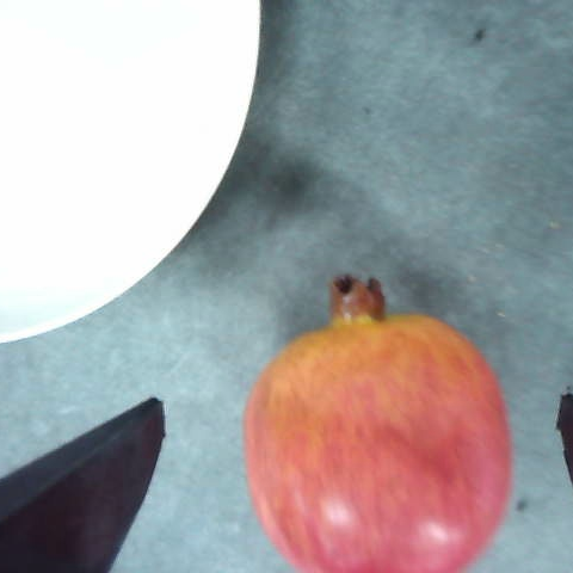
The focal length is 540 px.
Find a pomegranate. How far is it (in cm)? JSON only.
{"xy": [377, 438], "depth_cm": 12.4}
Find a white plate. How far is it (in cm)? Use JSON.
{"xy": [109, 106], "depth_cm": 18.0}
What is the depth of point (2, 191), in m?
0.186
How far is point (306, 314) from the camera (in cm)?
19.1
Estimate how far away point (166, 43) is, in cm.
17.6
